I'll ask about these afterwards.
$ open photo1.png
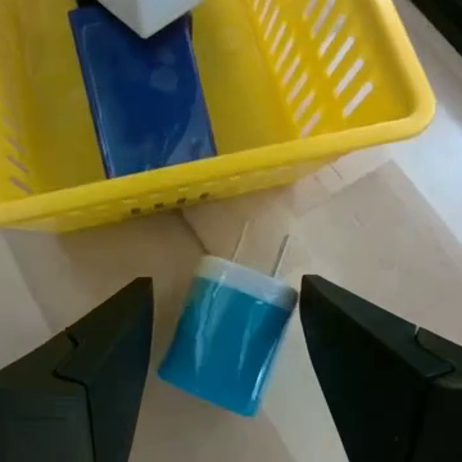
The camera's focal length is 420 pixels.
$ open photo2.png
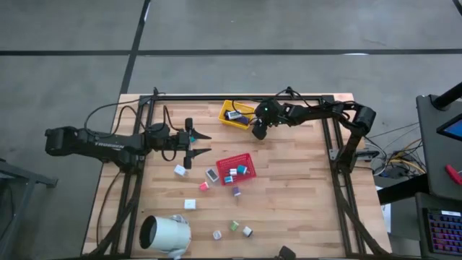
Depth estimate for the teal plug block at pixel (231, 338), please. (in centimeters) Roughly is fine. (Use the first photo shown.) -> 10 cm.
